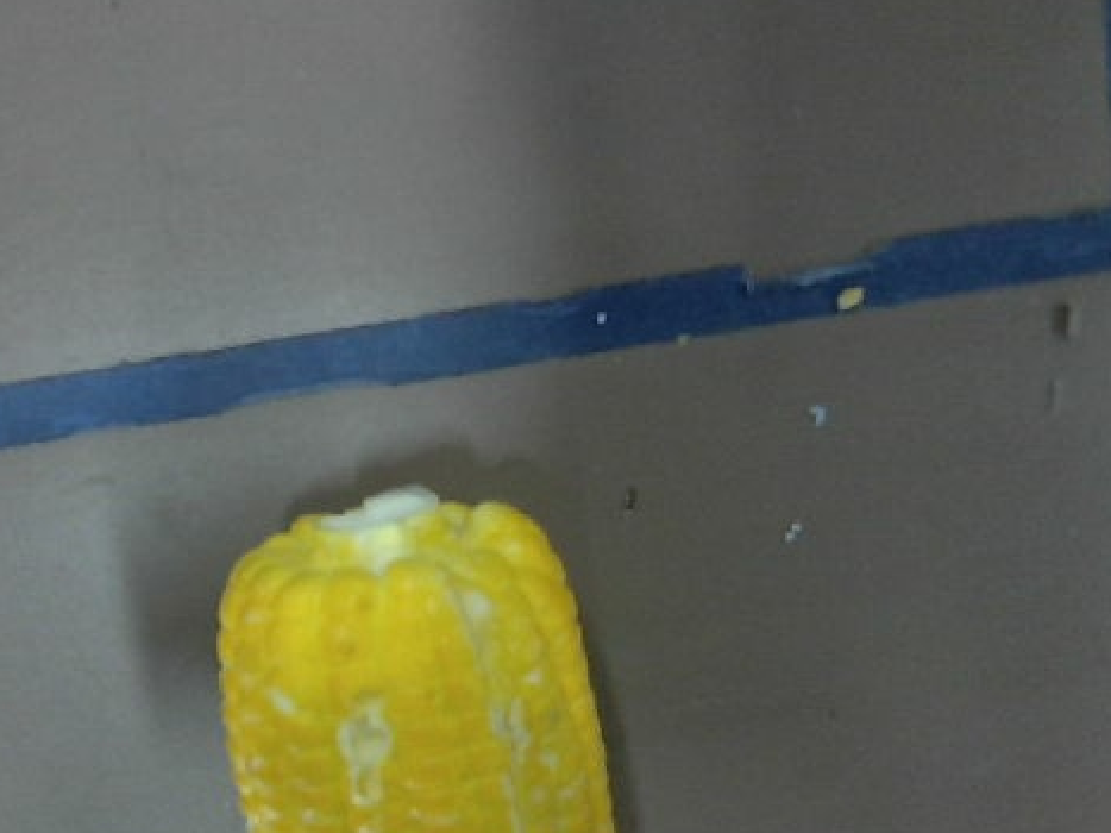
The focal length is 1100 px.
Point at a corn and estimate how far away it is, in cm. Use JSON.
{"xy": [415, 743], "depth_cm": 13.5}
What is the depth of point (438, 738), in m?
0.14
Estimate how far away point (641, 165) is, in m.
0.17
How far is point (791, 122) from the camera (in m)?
0.17
